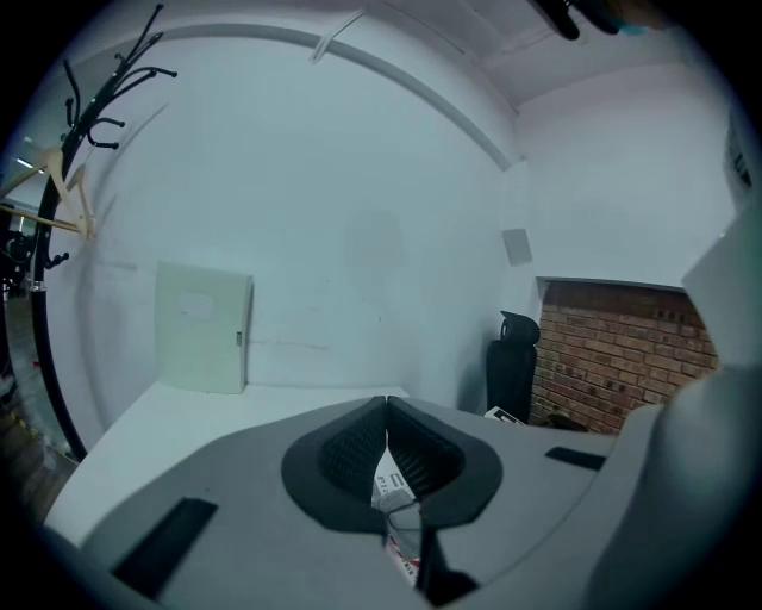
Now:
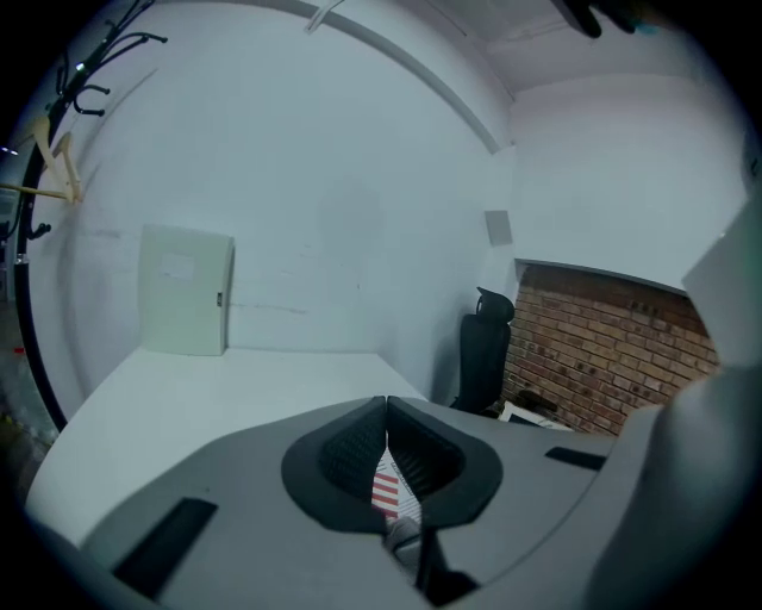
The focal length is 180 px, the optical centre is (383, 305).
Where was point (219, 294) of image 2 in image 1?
[239, 333]
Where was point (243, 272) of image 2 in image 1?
[263, 309]
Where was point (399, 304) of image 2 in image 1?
[422, 335]
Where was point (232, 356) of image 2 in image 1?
[252, 393]
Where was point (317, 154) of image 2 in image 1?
[333, 187]
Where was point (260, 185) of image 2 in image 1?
[277, 220]
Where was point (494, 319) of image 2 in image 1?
[519, 343]
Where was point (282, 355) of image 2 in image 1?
[304, 393]
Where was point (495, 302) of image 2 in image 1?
[520, 324]
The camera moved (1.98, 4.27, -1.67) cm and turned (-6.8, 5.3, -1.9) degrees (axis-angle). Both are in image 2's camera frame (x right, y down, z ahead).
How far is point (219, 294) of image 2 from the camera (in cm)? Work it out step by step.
Match in image 1: (239, 333)
Lens distortion: too large to triangulate
Depth by eye ~ 36.0 cm
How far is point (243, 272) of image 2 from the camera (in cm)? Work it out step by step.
Match in image 1: (263, 309)
Lens distortion: too large to triangulate
Depth by eye ~ 43.6 cm
